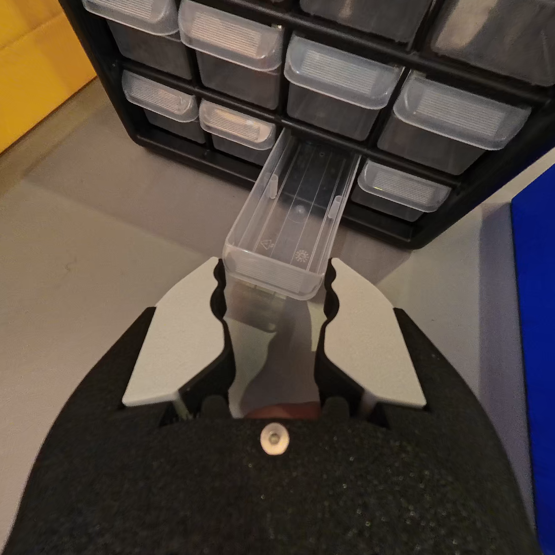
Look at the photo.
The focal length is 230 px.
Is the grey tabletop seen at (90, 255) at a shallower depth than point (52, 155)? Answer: yep
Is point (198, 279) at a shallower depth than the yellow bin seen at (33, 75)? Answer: yep
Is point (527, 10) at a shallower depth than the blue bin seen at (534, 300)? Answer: yep
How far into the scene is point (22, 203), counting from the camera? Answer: 18cm
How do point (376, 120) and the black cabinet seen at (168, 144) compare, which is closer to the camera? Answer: point (376, 120)
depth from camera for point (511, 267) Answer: 20cm
